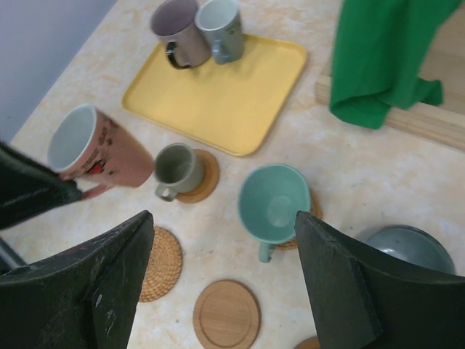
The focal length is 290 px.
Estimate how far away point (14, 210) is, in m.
0.248
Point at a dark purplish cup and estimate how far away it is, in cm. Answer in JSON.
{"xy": [167, 14], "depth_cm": 49.9}
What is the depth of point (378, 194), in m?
0.365
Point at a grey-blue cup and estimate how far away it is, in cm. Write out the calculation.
Position in the image: (219, 17)
Endpoints: (203, 34), (241, 27)
Span in the image = √((241 − 203)² + (34 − 27)²) = 39 px
Actual span ≈ 6.3 cm
Depth = focal length × actual span ÷ span in the image = 290 × 6.3 ÷ 39 = 46.8 cm
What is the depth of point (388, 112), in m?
0.359
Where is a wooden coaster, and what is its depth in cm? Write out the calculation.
Position in the image: (227, 310)
Endpoints: (193, 314), (259, 314)
Span in the image = 259 − 193 = 66 px
Actual span ≈ 8.8 cm
Depth = focal length × actual span ÷ span in the image = 290 × 8.8 ÷ 66 = 38.7 cm
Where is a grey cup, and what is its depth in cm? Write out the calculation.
Position in the image: (178, 165)
Endpoints: (179, 143), (179, 193)
Span in the image = 193 − 143 = 50 px
Actual span ≈ 7.2 cm
Depth = focal length × actual span ÷ span in the image = 290 × 7.2 ÷ 50 = 41.8 cm
